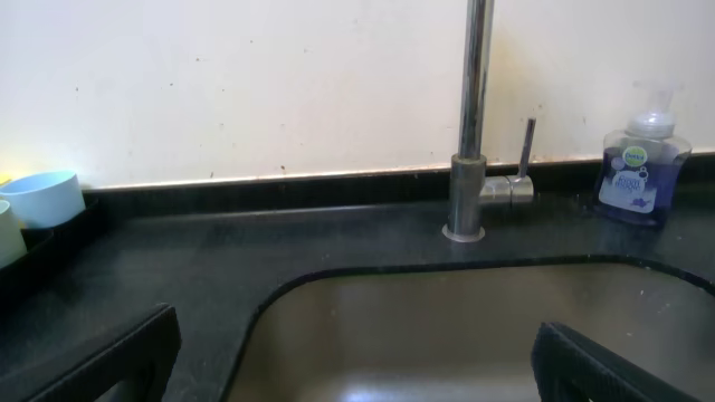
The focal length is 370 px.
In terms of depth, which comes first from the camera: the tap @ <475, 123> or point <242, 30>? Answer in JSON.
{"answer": "tap @ <475, 123>"}
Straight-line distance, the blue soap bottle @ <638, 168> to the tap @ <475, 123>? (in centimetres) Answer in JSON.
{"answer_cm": 22.8}
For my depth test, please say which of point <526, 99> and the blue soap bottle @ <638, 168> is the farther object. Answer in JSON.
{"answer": "point <526, 99>"}
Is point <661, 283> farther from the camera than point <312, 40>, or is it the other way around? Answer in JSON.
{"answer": "point <312, 40>"}
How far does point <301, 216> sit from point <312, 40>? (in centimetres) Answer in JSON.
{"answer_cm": 23.4}
